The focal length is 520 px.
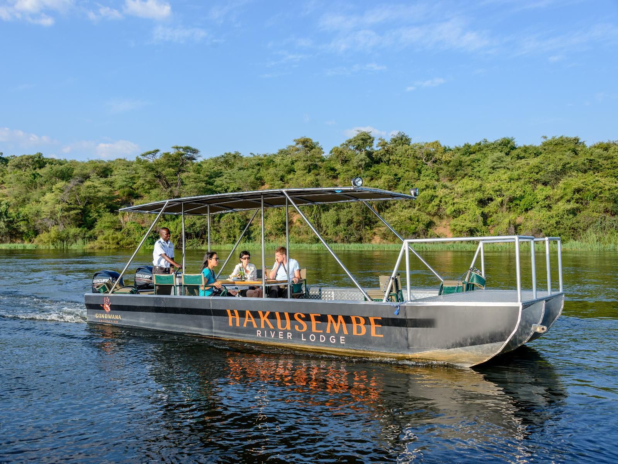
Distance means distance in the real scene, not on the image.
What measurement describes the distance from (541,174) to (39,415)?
5505 cm

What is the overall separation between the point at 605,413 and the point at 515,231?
50085 mm

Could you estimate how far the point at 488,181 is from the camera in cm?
5662

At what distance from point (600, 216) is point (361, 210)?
2296 centimetres

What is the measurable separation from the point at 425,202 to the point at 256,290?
51.4 m

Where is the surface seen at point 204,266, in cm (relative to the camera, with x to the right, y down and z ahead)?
(-194, 63, 971)

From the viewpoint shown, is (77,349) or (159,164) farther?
(159,164)

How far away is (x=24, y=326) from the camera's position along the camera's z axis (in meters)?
11.4

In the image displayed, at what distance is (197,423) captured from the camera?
5641mm

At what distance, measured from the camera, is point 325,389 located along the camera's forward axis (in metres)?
6.70

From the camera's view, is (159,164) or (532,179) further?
(159,164)

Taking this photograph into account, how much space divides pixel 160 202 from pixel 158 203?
84 millimetres

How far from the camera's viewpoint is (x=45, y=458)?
15.9ft

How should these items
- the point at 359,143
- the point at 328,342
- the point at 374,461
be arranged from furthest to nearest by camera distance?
the point at 359,143 → the point at 328,342 → the point at 374,461

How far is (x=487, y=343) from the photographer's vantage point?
6992mm

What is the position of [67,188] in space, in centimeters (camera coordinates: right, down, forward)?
(-3175, -577, 6888)

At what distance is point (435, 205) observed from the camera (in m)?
57.3

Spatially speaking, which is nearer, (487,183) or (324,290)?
(324,290)

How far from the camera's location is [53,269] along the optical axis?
84.6 feet

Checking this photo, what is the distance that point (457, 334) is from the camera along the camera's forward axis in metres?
7.11

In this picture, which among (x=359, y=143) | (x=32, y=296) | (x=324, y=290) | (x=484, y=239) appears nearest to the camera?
(x=484, y=239)

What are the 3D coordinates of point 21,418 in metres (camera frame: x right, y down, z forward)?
(-3.18, 2.06, 5.80)

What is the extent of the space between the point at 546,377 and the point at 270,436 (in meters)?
4.02
